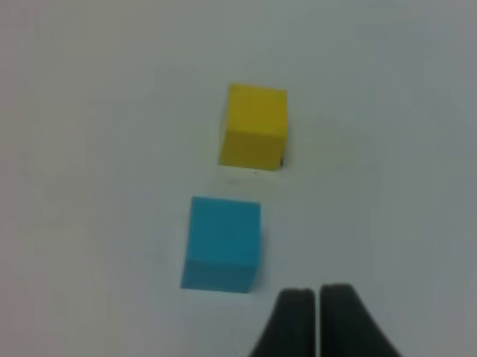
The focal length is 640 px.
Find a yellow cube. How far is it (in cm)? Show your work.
Location: (256, 118)
Opposite edges: (250, 167), (261, 87)
Size in the image = √((261 − 250)² + (167 − 87)²) = 81 px
Actual size ≈ 5.4 cm
Distance from the camera = focal length × actual size ÷ size in the image = 640 × 5.4 ÷ 81 = 42.7 cm
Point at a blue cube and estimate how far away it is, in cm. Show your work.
Location: (223, 238)
Opposite edges: (218, 289), (228, 201)
Size in the image = √((228 − 218)² + (289 − 201)²) = 89 px
Actual size ≈ 5.2 cm
Distance from the camera = focal length × actual size ÷ size in the image = 640 × 5.2 ÷ 89 = 37.4 cm
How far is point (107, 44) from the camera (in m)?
0.474
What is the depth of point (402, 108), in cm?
50.5
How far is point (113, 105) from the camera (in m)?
0.442
